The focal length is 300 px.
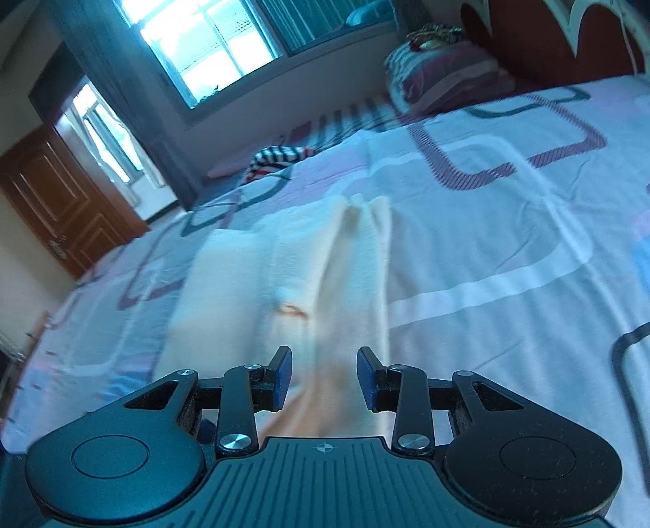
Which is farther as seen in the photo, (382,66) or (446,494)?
(382,66)

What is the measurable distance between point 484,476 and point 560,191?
11.16 inches

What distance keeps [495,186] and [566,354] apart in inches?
7.35

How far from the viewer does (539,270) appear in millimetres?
181

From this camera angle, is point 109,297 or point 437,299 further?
point 109,297

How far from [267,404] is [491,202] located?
26.0 cm

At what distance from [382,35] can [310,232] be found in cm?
186.1

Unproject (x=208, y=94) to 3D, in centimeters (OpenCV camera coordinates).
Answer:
(-88.3, -141.2, 186.4)

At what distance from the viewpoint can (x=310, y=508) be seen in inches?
1.57

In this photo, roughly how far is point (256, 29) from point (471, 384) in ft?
8.360

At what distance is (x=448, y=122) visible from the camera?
0.393 metres

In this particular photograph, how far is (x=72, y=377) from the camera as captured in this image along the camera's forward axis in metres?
0.379

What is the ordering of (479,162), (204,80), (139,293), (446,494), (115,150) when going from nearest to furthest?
(446,494), (479,162), (139,293), (204,80), (115,150)

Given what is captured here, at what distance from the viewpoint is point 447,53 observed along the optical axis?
0.926 m

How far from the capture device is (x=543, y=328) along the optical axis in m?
0.155

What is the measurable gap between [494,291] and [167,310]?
384 millimetres

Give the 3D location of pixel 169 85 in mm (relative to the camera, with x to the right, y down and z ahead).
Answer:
(-1112, -1394, 1629)

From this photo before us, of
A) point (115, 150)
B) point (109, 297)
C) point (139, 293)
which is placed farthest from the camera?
point (115, 150)

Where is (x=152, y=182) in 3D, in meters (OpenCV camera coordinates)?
(-2.367, -1.359, 3.548)

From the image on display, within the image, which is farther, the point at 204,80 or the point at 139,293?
the point at 204,80

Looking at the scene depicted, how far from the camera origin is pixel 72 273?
1.871 meters

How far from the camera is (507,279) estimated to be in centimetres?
19.1

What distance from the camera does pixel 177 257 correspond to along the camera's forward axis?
0.481m
